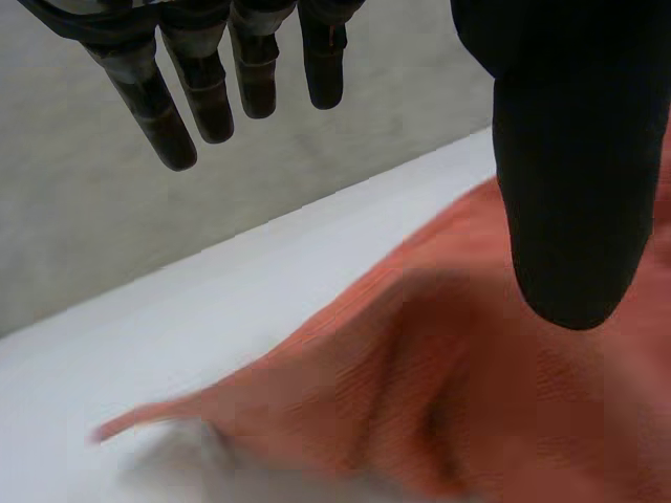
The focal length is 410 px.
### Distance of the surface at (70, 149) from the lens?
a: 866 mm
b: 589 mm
b

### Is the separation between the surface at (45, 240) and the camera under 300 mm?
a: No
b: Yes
a

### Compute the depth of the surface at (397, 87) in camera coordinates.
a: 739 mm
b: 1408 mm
a

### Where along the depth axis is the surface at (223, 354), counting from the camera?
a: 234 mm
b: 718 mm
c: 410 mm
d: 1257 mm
c

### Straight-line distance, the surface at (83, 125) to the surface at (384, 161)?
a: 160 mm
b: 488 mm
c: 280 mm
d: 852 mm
b

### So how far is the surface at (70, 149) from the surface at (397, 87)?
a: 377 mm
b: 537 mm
b

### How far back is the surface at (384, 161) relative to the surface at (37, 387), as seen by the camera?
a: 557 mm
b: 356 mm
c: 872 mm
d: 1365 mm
b

